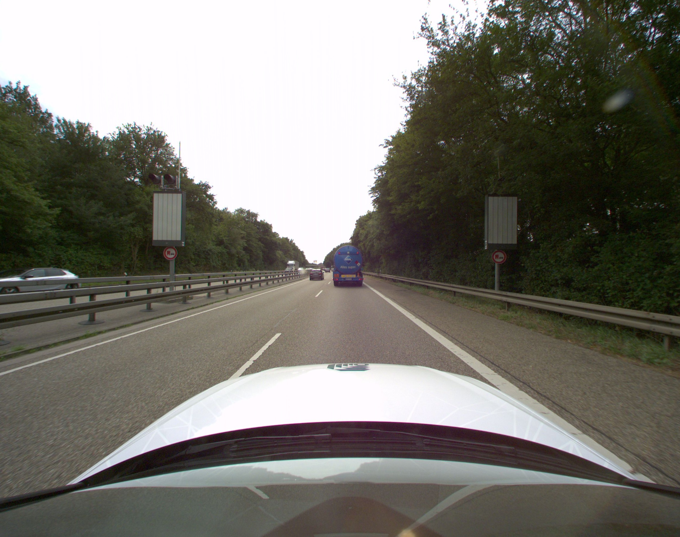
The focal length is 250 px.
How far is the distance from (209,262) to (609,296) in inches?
1982

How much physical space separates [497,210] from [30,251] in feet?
104

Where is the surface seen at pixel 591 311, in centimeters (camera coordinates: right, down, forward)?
(516, 93, 532)

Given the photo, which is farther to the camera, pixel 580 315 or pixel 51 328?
pixel 51 328

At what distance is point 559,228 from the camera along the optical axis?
9266mm

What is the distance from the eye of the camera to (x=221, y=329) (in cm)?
654

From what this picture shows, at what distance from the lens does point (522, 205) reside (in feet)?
36.4

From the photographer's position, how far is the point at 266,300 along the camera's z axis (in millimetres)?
12239

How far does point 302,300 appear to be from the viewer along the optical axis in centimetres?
1210

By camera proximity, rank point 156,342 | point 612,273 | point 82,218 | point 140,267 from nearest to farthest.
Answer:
1. point 156,342
2. point 612,273
3. point 82,218
4. point 140,267

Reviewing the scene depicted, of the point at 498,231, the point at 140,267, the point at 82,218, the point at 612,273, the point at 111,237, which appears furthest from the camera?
the point at 140,267

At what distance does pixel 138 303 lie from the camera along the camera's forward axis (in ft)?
27.0

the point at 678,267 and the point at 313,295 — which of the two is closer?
the point at 678,267

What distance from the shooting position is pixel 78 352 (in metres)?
4.75

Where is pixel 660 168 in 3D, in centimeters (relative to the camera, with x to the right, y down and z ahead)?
(780, -240, 628)

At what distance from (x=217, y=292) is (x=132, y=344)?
10.4 metres

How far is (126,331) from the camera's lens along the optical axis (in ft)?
21.2

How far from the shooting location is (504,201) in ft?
35.8

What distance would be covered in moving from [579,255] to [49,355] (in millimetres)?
14103

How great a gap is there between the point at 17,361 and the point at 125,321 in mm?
3043

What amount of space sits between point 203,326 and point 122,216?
27607 mm

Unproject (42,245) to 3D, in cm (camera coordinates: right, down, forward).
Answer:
(-2399, -167, 2023)

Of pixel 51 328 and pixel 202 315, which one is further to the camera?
pixel 202 315
